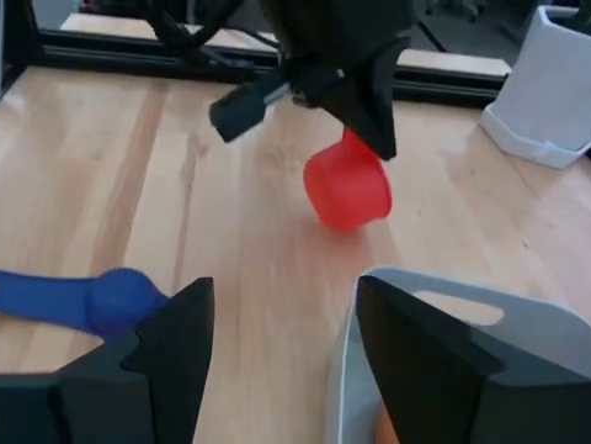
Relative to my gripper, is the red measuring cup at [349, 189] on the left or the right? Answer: My answer: right.
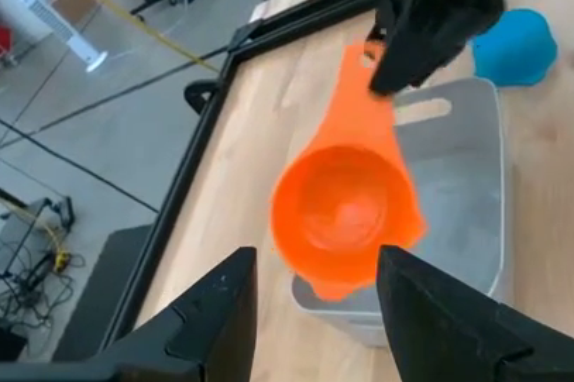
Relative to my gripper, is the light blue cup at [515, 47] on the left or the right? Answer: My answer: right.
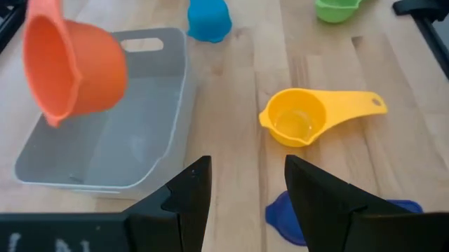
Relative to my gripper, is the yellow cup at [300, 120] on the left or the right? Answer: My answer: right.
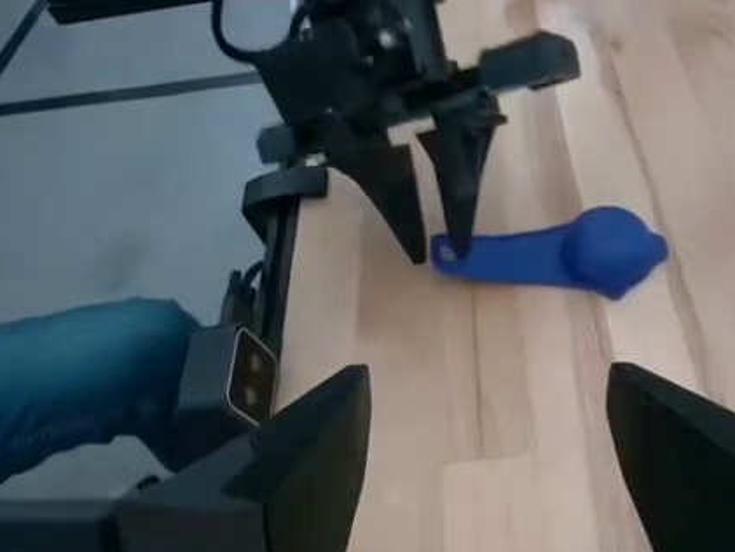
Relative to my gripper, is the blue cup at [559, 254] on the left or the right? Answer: My answer: right.
